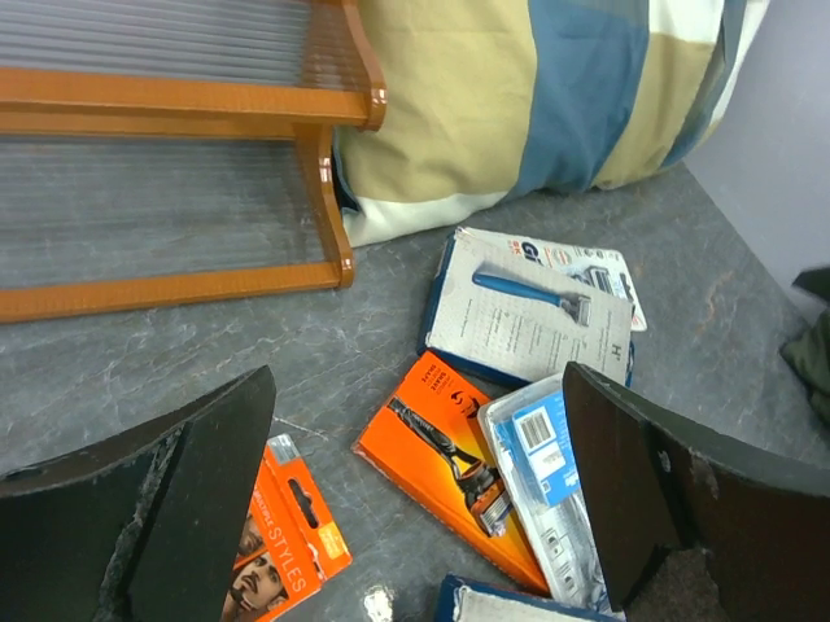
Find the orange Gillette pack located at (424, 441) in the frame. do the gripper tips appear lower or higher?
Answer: higher
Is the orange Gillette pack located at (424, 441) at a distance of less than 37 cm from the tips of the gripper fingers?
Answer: yep
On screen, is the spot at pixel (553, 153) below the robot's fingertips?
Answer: nope
